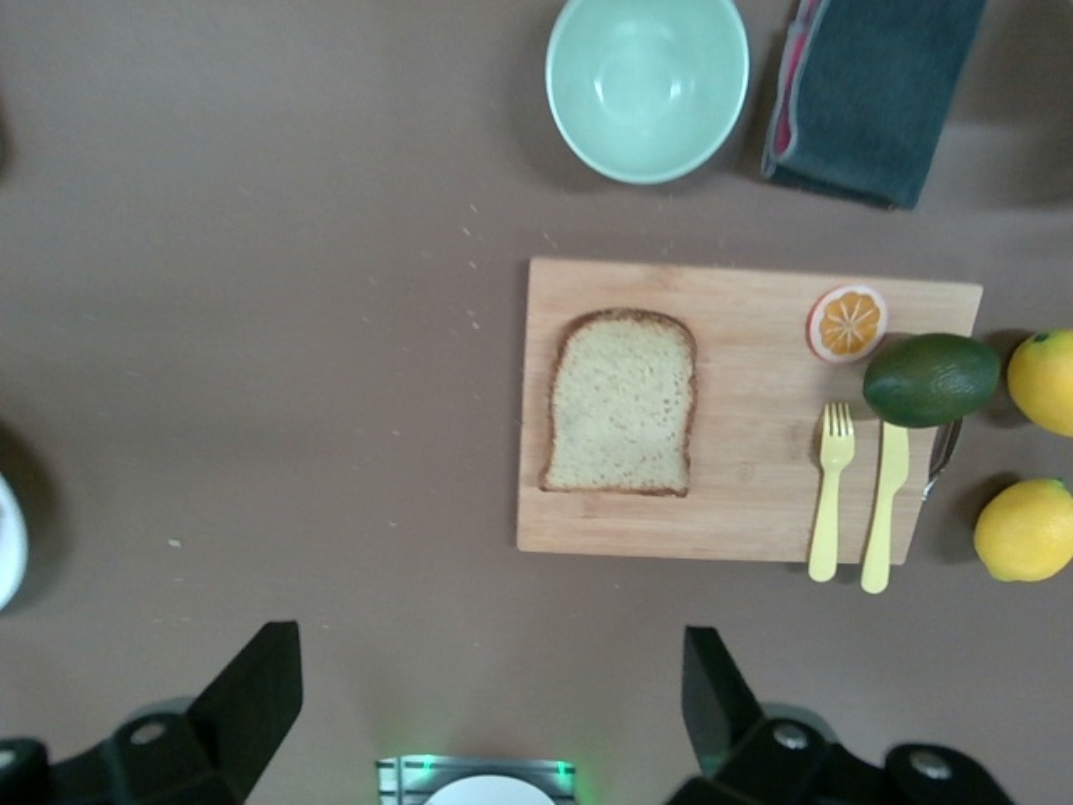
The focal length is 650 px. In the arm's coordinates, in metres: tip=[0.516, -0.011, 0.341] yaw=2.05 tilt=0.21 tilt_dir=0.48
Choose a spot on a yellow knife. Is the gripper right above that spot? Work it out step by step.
Yellow knife: pixel (896, 436)
Going straight down, the gripper lands at: (520, 343)
Error right in the image ≈ 0.289 m
Error up in the image ≈ -0.075 m
Image right, in the arm's axes = (cos(yaw), sin(yaw)) = (cos(2.05), sin(2.05)) = (-0.461, 0.887)
Image up, in the arm's axes = (-sin(yaw), cos(yaw)) = (-0.887, -0.461)
Move = error right × image right + error up × image up = 0.289 × (-0.461, 0.887) + (-0.075) × (-0.887, -0.461) = (-0.067, 0.291) m
Goal = tip + move = (0.516, -0.011) + (-0.067, 0.291) = (0.449, 0.280) m
Distance to move = √((-0.067)² + 0.291²) = 0.299 m
Lined up (within 0.02 m)? 0.299 ≥ 0.02, so no
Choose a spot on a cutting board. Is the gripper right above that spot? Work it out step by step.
Cutting board: pixel (765, 386)
Going straight down, the gripper lands at: (520, 343)
Error right in the image ≈ 0.184 m
Error up in the image ≈ -0.035 m
Image right, in the arm's axes = (cos(yaw), sin(yaw)) = (cos(2.05), sin(2.05)) = (-0.461, 0.887)
Image up, in the arm's axes = (-sin(yaw), cos(yaw)) = (-0.887, -0.461)
Move = error right × image right + error up × image up = 0.184 × (-0.461, 0.887) + (-0.035) × (-0.887, -0.461) = (-0.054, 0.179) m
Goal = tip + move = (0.516, -0.011) + (-0.054, 0.179) = (0.462, 0.168) m
Distance to move = √((-0.054)² + 0.179²) = 0.187 m
Lined up (within 0.02 m)? 0.187 ≥ 0.02, so no
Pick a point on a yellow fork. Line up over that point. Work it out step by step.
Yellow fork: pixel (835, 443)
Going straight down, the gripper lands at: (520, 343)
Error right in the image ≈ 0.239 m
Error up in the image ≈ -0.077 m
Image right, in the arm's axes = (cos(yaw), sin(yaw)) = (cos(2.05), sin(2.05)) = (-0.461, 0.887)
Image up, in the arm's axes = (-sin(yaw), cos(yaw)) = (-0.887, -0.461)
Move = error right × image right + error up × image up = 0.239 × (-0.461, 0.887) + (-0.077) × (-0.887, -0.461) = (-0.042, 0.247) m
Goal = tip + move = (0.516, -0.011) + (-0.042, 0.247) = (0.474, 0.236) m
Distance to move = √((-0.042)² + 0.247²) = 0.251 m
Lined up before moving (within 0.02 m)? 0.251 ≥ 0.02, so no
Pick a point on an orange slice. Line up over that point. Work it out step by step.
Orange slice: pixel (847, 319)
Going straight down, the gripper lands at: (520, 343)
Error right in the image ≈ 0.237 m
Error up in the image ≈ 0.018 m
Image right, in the arm's axes = (cos(yaw), sin(yaw)) = (cos(2.05), sin(2.05)) = (-0.461, 0.887)
Image up, in the arm's axes = (-sin(yaw), cos(yaw)) = (-0.887, -0.461)
Move = error right × image right + error up × image up = 0.237 × (-0.461, 0.887) + 0.018 × (-0.887, -0.461) = (-0.125, 0.202) m
Goal = tip + move = (0.516, -0.011) + (-0.125, 0.202) = (0.391, 0.191) m
Distance to move = √((-0.125)² + 0.202²) = 0.238 m
Lined up before moving (within 0.02 m)? 0.238 ≥ 0.02, so no
